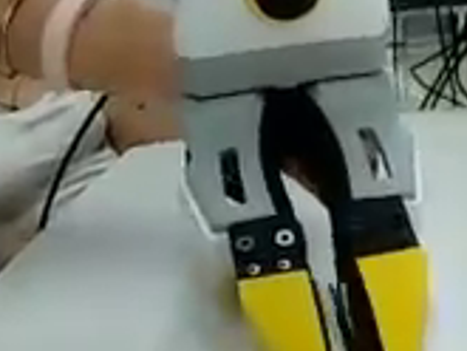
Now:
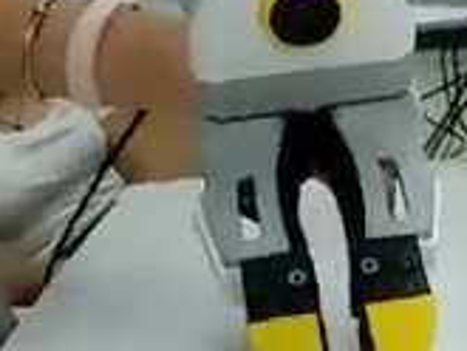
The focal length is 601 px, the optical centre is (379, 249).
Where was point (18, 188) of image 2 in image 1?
[17, 168]
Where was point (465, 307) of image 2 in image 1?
out of view
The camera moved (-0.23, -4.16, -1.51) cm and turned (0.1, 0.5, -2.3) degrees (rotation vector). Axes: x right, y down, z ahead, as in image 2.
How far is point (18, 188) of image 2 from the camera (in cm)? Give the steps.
Match in image 1: (17, 168)
Lens distortion: too large to triangulate
Depth ≈ 71.9 cm
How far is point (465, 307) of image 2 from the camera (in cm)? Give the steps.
Match in image 1: out of view, so can't triangulate
Depth ≈ 32.6 cm
